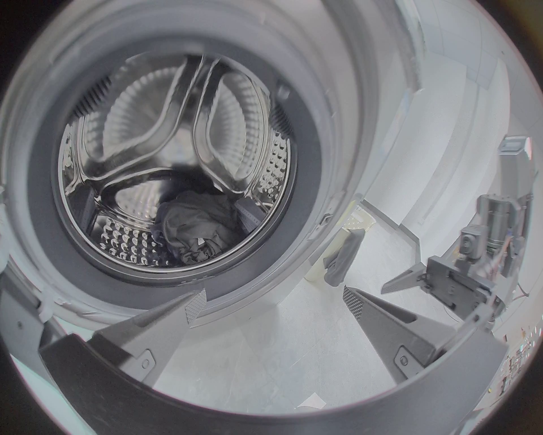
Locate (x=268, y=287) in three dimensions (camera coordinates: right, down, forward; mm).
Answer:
(-6, 150, 296)

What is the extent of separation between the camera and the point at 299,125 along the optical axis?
0.12 metres

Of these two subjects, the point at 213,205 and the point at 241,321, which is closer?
the point at 213,205

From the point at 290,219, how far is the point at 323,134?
139 millimetres

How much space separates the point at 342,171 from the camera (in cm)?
17.4

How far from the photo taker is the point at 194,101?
23.4cm

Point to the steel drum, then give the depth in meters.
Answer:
[169, 158], 0.280 meters

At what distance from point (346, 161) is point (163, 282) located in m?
0.32

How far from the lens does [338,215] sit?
245 millimetres

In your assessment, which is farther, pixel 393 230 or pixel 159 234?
pixel 393 230

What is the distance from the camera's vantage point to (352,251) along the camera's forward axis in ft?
1.62

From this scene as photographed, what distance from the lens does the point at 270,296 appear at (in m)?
0.35

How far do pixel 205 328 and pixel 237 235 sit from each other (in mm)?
237

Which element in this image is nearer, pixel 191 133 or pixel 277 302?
pixel 191 133

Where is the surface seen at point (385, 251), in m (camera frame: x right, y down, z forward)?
(1.112, 0.333, 1.189)

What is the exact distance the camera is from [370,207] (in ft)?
6.76

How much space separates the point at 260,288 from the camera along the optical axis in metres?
0.28

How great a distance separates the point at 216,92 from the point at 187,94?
6.6cm
